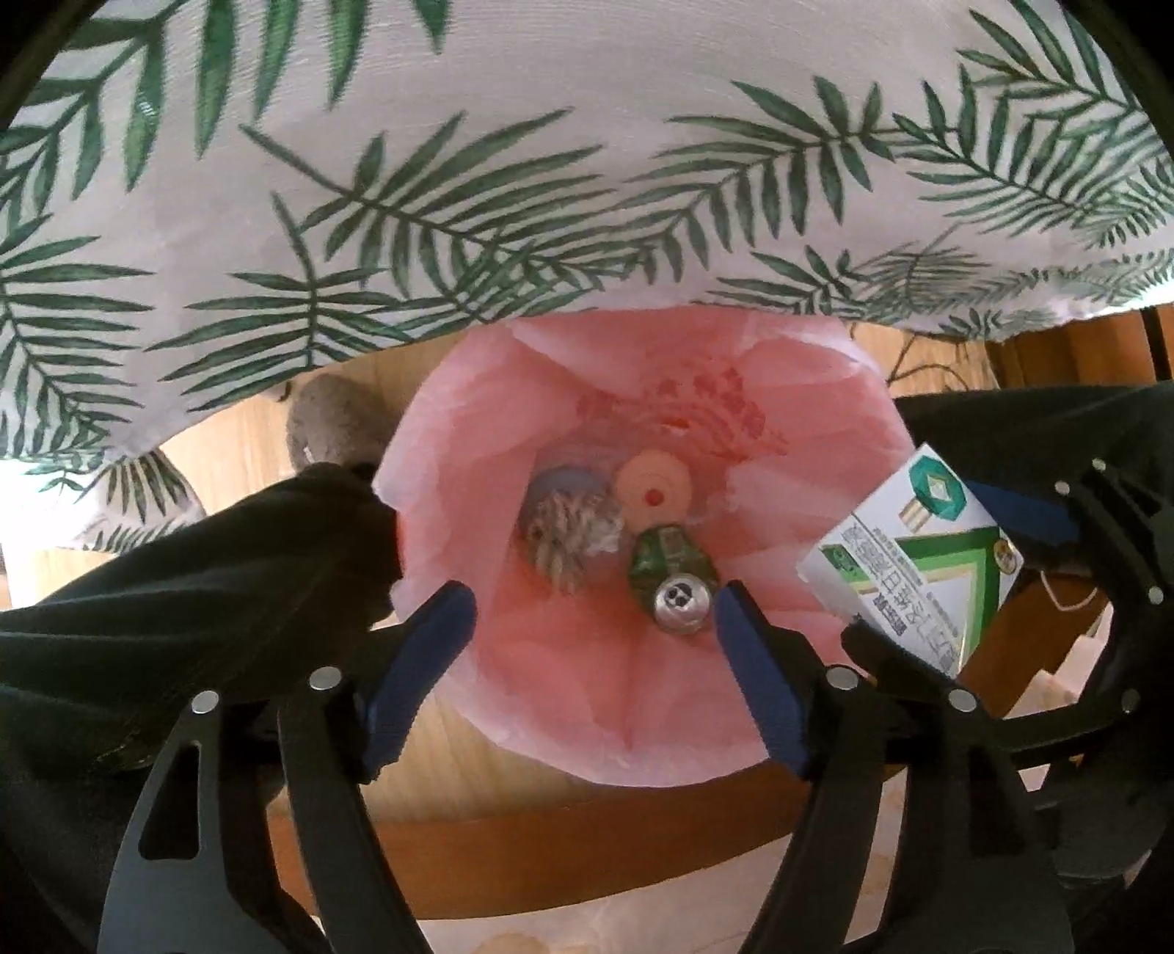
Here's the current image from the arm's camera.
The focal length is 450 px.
Taking x as the pixel column, increasing rightward, which object would argmin over x return: the pale round lid or the grey slipper?
a) the grey slipper
b) the pale round lid
a
If the grey slipper were pushed to the right in the image, would it end up nearer the photo's centre?
a) no
b) yes
b
